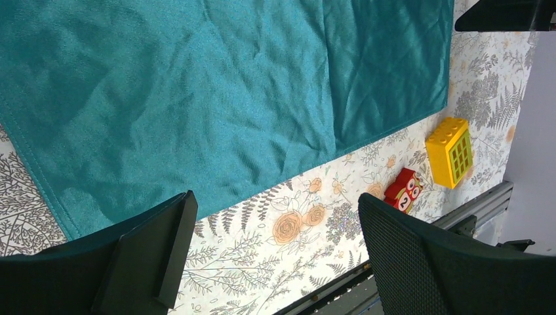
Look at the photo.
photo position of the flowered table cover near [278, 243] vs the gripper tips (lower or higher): Lower.
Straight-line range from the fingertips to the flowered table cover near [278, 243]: 7.2 in.
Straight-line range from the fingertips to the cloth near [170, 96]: 4.8 in.
